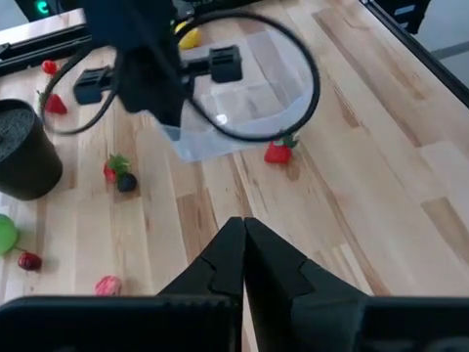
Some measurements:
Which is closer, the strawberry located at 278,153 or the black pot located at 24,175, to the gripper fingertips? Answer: The strawberry.
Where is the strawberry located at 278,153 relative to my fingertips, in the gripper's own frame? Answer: 6.4 cm right, 5.0 cm down, 29.0 cm forward.
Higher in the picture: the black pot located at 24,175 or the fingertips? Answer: The black pot located at 24,175.
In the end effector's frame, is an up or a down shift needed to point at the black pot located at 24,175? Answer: Down.
